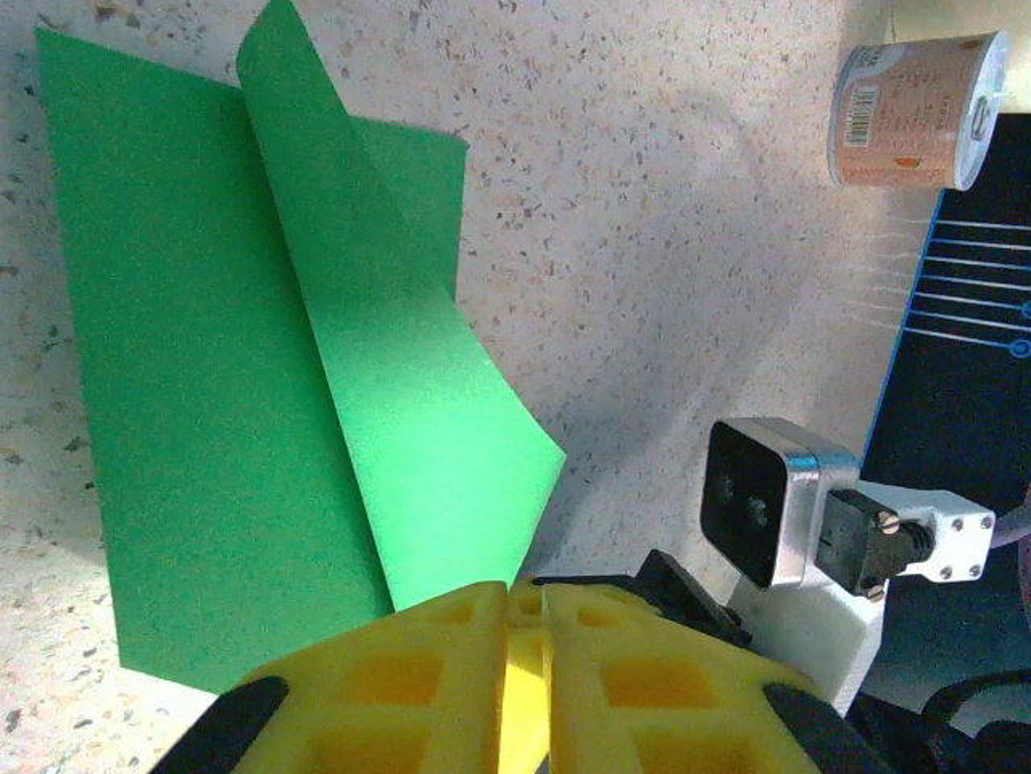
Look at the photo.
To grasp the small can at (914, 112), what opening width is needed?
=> Around 3.4 in across.
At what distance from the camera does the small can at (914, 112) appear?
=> Approximately 12.2 in.
